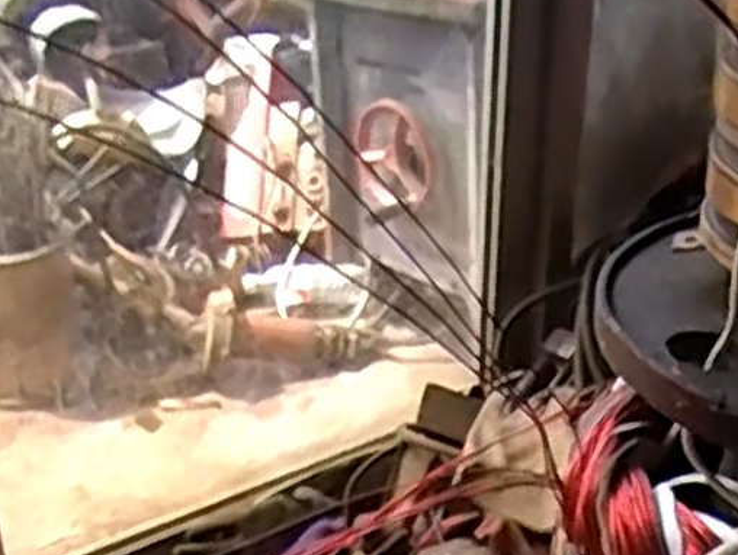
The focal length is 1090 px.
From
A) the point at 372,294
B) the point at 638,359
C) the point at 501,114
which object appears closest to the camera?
the point at 638,359

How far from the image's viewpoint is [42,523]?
143.7cm

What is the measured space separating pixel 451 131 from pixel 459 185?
0.268 feet

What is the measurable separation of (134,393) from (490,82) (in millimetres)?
565

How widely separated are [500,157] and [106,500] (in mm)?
689

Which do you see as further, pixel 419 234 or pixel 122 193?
pixel 122 193

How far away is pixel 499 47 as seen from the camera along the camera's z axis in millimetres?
1283

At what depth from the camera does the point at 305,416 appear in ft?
5.424

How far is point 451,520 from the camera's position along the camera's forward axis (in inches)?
45.85

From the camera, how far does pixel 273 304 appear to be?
1.927 metres

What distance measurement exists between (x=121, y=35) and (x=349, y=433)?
1.671 meters

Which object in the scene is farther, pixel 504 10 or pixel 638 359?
pixel 504 10

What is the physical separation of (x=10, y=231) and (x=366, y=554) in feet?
2.743

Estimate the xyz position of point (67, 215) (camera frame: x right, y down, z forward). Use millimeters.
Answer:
(-472, -96, 1732)

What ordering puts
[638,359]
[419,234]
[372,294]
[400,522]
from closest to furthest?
1. [638,359]
2. [400,522]
3. [419,234]
4. [372,294]

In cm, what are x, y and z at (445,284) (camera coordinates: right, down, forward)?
(12.0, 1.0, 170.7)

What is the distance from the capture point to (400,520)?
1172mm

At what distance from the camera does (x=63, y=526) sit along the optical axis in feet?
4.745

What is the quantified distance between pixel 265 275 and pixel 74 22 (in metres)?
1.187

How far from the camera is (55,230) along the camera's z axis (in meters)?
1.748

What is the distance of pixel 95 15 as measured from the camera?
109.57 inches

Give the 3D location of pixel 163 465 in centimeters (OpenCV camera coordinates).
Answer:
(-29.8, 27.4, 159.0)

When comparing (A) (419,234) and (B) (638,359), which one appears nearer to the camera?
(B) (638,359)
